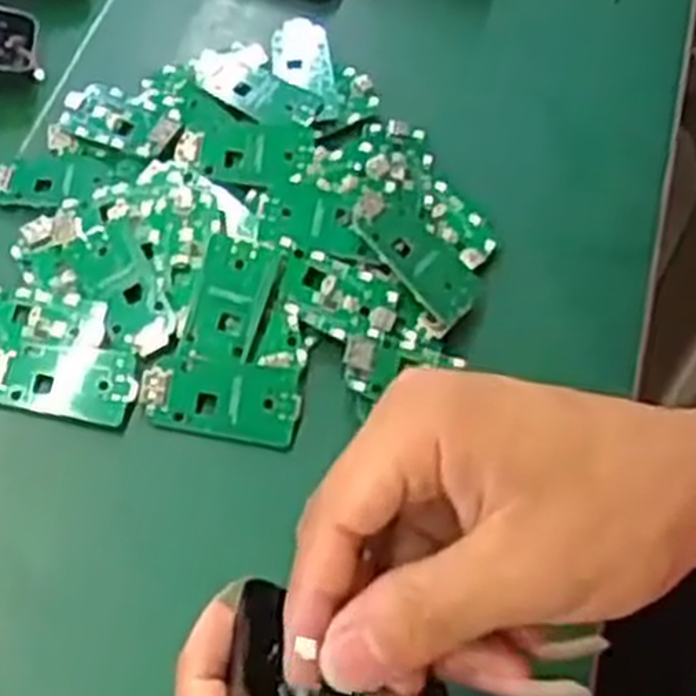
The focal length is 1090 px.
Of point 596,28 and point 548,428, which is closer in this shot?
point 548,428

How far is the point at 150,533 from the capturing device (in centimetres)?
43.9

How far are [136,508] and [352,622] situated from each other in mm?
166

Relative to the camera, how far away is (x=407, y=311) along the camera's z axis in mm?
477

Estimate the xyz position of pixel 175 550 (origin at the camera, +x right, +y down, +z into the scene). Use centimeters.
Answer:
(-6.9, 7.9, 44.0)

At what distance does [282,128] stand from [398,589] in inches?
10.52

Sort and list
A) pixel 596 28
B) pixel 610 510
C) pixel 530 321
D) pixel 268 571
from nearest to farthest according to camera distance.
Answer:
1. pixel 610 510
2. pixel 268 571
3. pixel 530 321
4. pixel 596 28

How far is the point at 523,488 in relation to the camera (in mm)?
300

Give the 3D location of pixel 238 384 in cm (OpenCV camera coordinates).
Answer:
(-4.6, 1.5, 45.6)

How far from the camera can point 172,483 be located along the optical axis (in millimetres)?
445

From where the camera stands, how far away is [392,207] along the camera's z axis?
487mm

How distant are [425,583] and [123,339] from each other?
8.31 inches

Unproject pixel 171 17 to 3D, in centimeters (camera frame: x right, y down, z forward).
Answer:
(-10.1, -19.2, 60.8)

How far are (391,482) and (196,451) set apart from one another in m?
0.166

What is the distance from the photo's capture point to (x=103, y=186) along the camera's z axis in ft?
1.611

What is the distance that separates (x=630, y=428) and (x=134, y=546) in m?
0.211

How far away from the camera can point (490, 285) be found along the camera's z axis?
504 millimetres

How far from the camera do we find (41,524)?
42.9 centimetres

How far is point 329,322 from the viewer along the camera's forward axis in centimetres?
47.2

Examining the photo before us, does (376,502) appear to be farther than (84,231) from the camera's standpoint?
No

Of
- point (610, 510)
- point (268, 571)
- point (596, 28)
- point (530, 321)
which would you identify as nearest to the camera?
point (610, 510)

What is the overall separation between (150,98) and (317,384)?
168 millimetres
